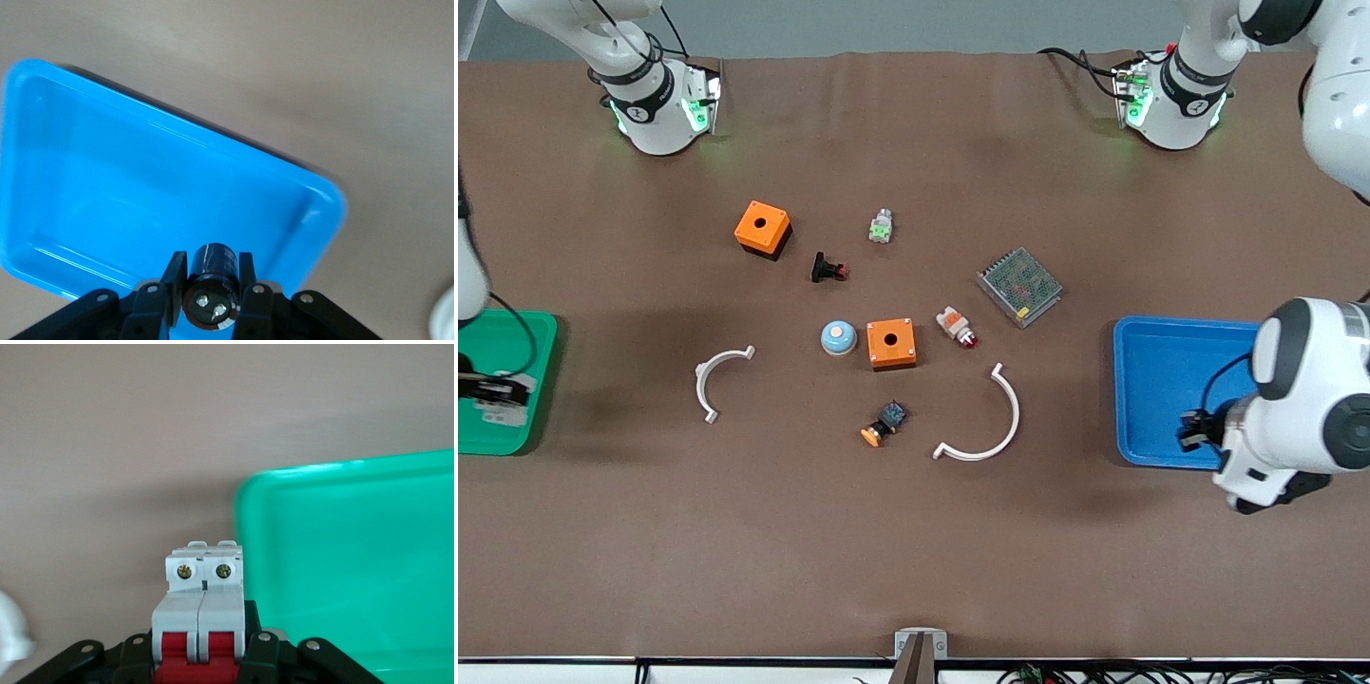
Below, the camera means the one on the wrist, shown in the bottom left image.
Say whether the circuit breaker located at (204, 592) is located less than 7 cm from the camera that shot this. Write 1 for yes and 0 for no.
0
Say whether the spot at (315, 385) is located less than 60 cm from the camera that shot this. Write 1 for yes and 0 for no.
1
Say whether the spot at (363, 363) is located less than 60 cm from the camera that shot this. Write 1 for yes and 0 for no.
1
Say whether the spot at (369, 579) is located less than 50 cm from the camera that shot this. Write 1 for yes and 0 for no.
1
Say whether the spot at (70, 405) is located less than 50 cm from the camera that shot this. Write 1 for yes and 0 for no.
1
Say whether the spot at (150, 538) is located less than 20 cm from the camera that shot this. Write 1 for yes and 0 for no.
0
